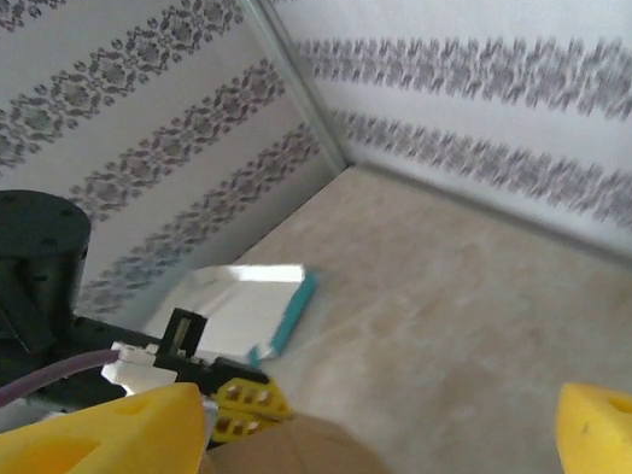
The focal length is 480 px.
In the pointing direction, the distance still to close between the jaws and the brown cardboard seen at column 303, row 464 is 13.2cm.
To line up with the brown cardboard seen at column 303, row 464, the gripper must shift left.
